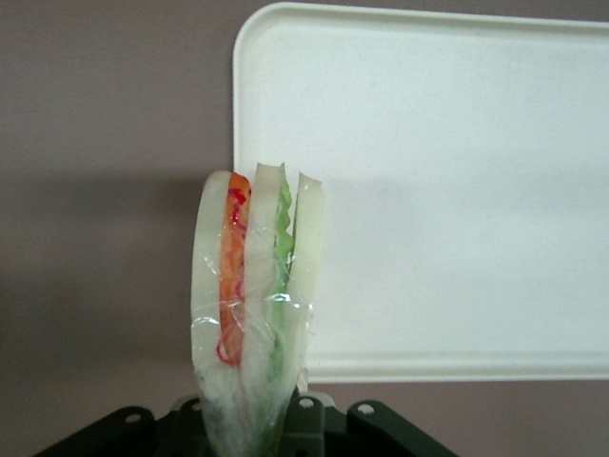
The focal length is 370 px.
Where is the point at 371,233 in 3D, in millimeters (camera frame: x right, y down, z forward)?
(49, 0, 278)

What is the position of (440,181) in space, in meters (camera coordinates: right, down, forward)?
(0.099, -0.038, 0.273)

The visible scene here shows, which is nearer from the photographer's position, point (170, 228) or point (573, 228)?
point (170, 228)

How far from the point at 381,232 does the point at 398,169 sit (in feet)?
0.157

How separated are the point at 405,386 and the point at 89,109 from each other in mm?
319

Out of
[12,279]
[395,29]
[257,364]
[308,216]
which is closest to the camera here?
[257,364]

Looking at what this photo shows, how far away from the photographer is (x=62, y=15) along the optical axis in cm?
23.1

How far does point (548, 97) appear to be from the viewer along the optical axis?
26.5cm

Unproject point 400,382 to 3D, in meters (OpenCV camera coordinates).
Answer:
(0.078, 0.125, 0.309)

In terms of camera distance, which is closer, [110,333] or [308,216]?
[308,216]

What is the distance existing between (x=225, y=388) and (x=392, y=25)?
24.3 cm

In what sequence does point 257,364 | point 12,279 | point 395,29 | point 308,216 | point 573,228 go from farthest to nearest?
point 573,228, point 12,279, point 395,29, point 308,216, point 257,364

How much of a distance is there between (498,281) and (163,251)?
0.860 ft

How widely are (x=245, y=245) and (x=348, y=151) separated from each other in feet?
0.476

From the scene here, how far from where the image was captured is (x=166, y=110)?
249 mm

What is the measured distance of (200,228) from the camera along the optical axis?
14.7 centimetres

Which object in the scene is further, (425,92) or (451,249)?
(451,249)

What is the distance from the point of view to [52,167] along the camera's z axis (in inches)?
9.90

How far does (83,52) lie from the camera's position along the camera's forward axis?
237mm

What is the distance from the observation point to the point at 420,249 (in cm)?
28.5

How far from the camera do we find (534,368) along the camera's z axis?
317 millimetres

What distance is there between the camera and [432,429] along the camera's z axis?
32.5 centimetres

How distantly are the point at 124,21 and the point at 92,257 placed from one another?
16.2 cm
